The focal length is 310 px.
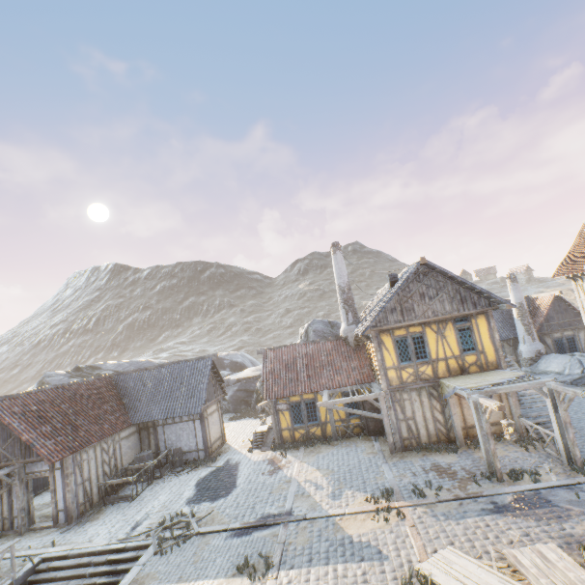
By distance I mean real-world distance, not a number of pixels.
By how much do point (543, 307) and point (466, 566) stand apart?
947 inches

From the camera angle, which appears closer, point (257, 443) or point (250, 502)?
point (250, 502)

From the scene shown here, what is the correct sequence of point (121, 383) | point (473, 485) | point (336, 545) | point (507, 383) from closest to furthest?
1. point (336, 545)
2. point (473, 485)
3. point (507, 383)
4. point (121, 383)

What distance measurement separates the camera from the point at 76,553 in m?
11.4

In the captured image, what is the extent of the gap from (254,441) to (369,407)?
7507 mm

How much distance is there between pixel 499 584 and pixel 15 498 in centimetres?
1881

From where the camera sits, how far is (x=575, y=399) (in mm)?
17309

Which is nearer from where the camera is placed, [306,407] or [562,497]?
[562,497]

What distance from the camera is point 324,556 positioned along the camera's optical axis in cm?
885

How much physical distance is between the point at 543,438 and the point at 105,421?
71.2 feet

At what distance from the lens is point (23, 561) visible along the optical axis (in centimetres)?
1146

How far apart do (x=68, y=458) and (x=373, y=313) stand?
1597cm

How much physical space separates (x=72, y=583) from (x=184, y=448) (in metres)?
8.22

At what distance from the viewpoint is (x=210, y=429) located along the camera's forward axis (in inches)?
766

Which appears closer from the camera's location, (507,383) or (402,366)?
(507,383)

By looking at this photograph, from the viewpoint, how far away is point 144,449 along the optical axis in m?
19.0

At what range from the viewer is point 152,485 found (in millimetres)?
16343

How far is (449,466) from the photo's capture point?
41.1 ft

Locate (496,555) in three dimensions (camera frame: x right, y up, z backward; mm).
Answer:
(5219, -6747, -7757)

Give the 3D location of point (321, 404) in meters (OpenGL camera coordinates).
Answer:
(1.48, -5.69, -15.40)

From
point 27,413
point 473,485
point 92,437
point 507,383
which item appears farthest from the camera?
point 92,437

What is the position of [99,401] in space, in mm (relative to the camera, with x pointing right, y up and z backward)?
(-11425, -6514, -18432)

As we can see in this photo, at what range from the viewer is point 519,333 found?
2420 centimetres
